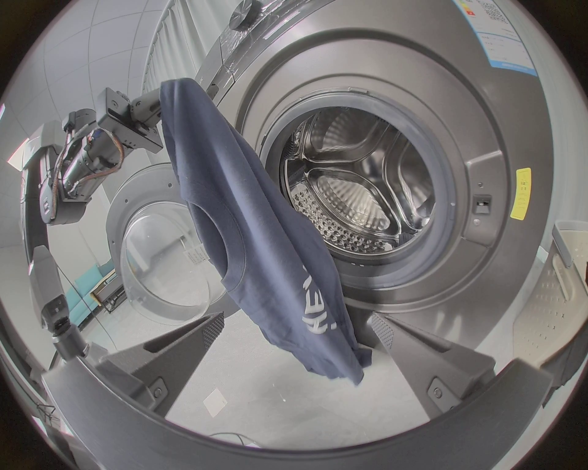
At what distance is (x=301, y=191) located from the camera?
1.860ft

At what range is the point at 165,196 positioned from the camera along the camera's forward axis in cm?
28.0

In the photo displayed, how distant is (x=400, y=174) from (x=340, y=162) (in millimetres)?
184

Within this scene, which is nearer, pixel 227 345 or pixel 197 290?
pixel 197 290

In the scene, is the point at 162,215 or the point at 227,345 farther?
the point at 227,345

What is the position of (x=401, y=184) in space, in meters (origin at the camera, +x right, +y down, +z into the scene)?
(0.298, -0.142, 0.386)

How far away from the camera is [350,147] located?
1.374ft

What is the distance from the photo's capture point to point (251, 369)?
18.25 inches

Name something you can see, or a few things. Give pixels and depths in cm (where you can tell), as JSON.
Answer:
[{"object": "drum", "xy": [360, 183], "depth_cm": 46.2}, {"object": "round glass door", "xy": [165, 256]}]

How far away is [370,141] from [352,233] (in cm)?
30.9

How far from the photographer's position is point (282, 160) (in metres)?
0.31

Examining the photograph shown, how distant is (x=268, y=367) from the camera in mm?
458

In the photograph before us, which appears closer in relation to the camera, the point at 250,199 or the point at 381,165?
the point at 250,199

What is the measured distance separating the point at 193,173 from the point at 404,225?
550 mm

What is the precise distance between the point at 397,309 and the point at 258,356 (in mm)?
532

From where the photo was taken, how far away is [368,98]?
0.12 meters

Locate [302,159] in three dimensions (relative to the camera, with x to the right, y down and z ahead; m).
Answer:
(0.026, -0.269, 0.537)

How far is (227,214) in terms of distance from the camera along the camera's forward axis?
168 millimetres
